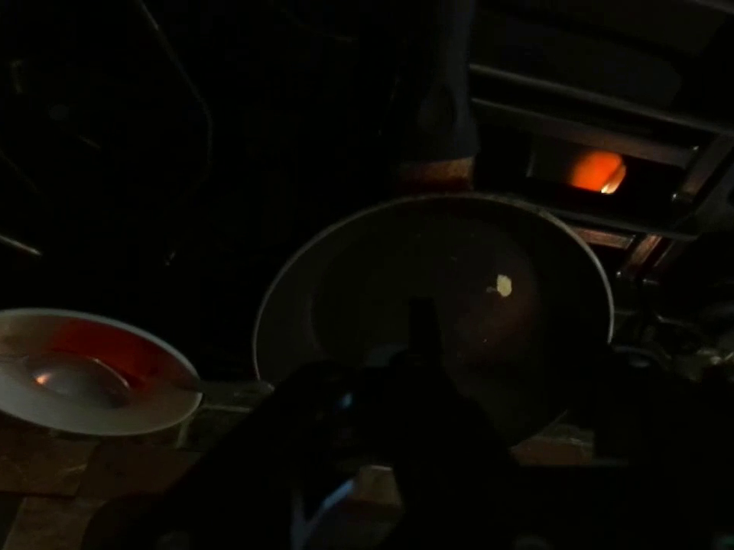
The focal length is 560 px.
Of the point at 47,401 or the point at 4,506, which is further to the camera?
the point at 4,506

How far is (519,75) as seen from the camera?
252 mm

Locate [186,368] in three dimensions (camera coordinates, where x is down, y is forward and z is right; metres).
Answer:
(0.045, 0.275, -0.087)

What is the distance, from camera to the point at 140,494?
17.94 inches

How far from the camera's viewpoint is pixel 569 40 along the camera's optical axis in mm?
283

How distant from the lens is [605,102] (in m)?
0.27

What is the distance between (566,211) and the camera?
1.072 feet

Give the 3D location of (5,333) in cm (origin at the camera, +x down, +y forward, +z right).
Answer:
(2.8, 27.1, -17.0)

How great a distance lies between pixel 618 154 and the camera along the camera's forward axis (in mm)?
311

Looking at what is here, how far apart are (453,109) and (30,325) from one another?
21.7 cm

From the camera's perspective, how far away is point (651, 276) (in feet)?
1.20

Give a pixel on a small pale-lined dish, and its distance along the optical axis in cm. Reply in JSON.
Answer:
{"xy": [116, 418], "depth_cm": 32.1}

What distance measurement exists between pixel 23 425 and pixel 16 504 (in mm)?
63

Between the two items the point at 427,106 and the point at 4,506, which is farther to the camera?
the point at 4,506

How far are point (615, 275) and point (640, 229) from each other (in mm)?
55

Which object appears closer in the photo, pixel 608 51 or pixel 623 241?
pixel 608 51

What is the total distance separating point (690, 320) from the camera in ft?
1.20
